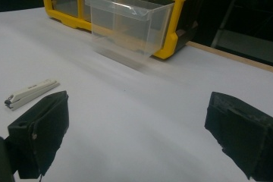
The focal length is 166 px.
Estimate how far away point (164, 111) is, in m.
0.22
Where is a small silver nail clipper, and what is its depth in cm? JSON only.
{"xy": [30, 92], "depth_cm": 20.9}
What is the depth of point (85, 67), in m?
0.29
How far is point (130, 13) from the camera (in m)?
0.23
